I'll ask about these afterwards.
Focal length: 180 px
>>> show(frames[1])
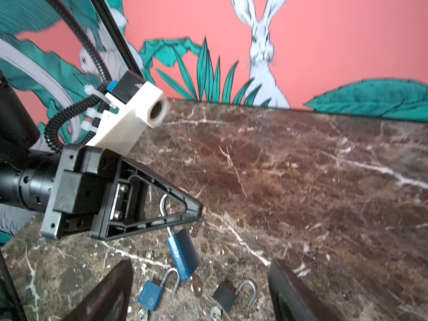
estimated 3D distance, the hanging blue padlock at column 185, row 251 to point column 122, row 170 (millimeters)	84
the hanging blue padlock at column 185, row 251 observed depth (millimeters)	152
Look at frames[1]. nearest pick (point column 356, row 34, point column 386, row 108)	point column 356, row 34
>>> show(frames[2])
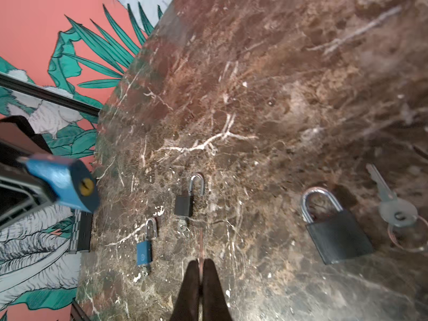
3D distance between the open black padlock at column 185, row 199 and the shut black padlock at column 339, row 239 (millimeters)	177
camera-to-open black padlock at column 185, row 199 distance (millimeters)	253
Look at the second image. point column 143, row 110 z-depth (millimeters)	437
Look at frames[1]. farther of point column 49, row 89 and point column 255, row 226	point column 49, row 89
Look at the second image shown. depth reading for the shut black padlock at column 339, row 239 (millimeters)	131
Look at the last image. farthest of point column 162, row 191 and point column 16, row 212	point column 162, row 191
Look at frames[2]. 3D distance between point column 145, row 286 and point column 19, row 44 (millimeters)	764
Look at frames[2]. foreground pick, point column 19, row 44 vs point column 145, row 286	point column 145, row 286
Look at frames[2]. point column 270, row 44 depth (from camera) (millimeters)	216
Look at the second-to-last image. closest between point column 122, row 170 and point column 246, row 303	point column 122, row 170
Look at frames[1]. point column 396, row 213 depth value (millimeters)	317
